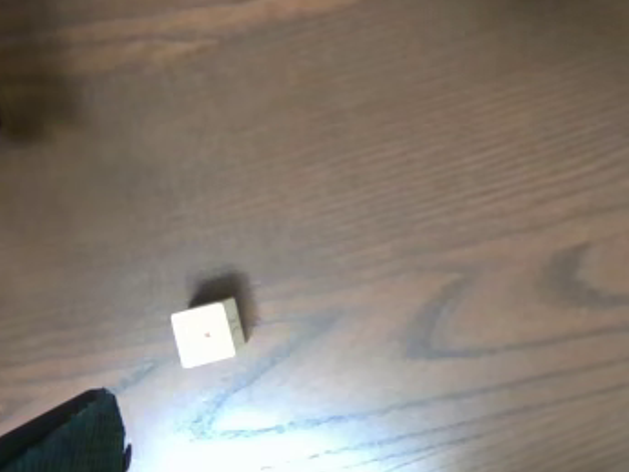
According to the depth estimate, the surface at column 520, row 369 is 350 millimetres from the camera.
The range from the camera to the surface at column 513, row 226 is 350 millimetres.
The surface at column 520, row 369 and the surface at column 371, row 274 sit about 108 millimetres from each other.
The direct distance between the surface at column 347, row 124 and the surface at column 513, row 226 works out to 120 millimetres.
